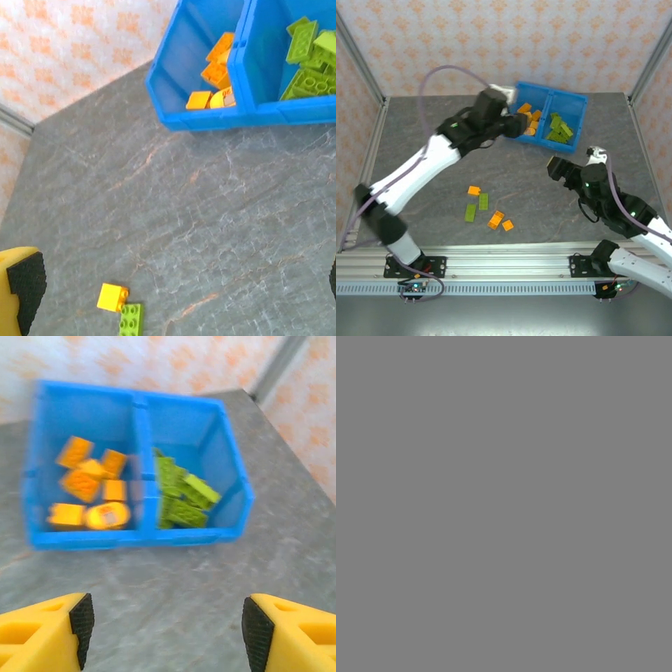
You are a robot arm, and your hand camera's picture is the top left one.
**Do we move right or left to line up with the orange lego at [113, 298]?
(A) left
(B) right**
(A)

**Do we move right or left to line up with the green lego at [131, 323]?
(A) left
(B) right**
(A)

**Do we move right or left to line up with the bin at [245, 111]?
(A) right
(B) left**
(A)

**If I want the jaws centered on the orange lego at [113, 298] vertically in the wrist view, how far up or down do I go?
(A) down: 29.8cm
(B) up: 29.8cm**
(A)

**How far is the bin at [245, 111] in front of your fingers, counting only the gripper's forward direction?
(A) 6.9cm
(B) 63.6cm
(C) 14.5cm
(D) 30.4cm**
(D)

**how far till the fingertips are even with the green lego at [131, 323]
(A) 18.1cm
(B) 30.8cm
(C) 52.1cm
(D) 10.7cm**
(A)

